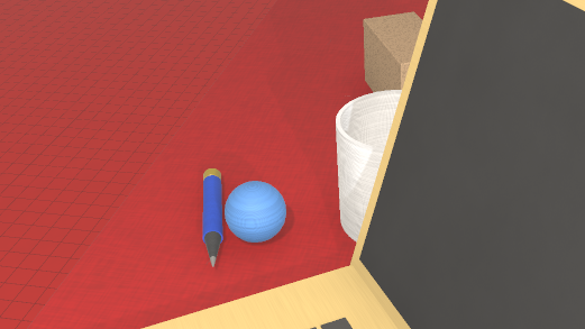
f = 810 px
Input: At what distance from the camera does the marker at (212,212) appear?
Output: 58.1 centimetres
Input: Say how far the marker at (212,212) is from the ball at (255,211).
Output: 4.9 centimetres
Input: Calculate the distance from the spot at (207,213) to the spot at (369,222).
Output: 13.5 centimetres
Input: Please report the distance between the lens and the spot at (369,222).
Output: 50.2 centimetres
